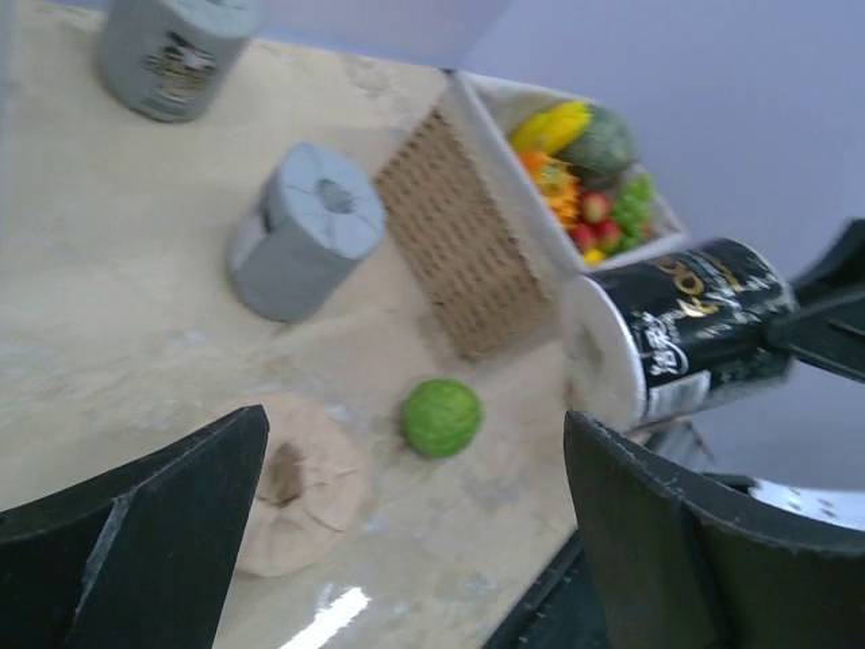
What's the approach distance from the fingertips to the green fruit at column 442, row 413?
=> 17.9 cm.
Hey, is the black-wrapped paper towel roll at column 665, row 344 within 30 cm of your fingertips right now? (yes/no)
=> Yes.
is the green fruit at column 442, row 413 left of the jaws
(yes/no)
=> No.
